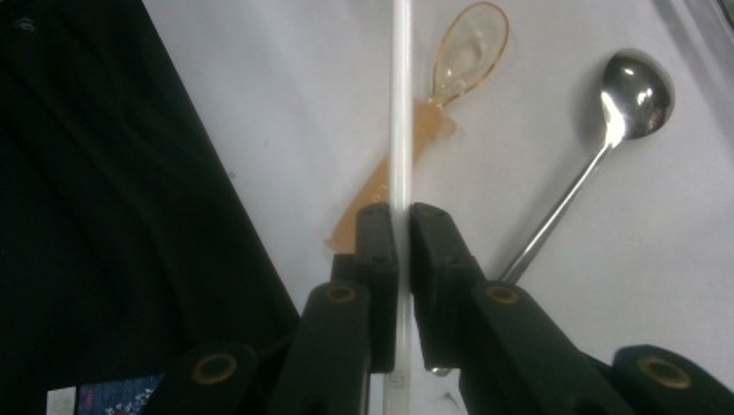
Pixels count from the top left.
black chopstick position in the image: black chopstick not visible
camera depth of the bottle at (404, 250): not in view
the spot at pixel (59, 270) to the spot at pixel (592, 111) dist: 28.6 cm
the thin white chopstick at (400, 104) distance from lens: 9.1 cm
